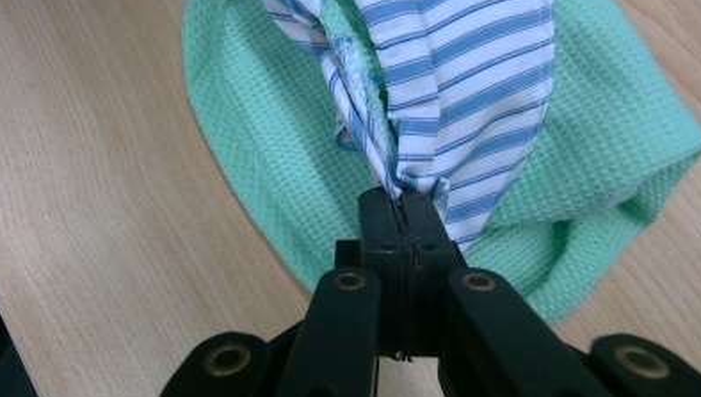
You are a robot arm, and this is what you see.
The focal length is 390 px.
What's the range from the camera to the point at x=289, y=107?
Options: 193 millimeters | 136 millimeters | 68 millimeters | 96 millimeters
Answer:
136 millimeters
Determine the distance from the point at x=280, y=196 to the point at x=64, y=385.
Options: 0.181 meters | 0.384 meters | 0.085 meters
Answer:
0.085 meters
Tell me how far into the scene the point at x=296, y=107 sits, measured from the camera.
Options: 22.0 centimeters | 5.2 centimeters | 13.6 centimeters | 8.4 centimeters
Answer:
13.6 centimeters
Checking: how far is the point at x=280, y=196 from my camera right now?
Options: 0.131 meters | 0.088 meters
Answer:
0.131 meters
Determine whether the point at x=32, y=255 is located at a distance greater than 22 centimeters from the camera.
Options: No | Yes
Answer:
No
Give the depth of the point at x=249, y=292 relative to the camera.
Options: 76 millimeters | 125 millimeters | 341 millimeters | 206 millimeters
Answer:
125 millimeters
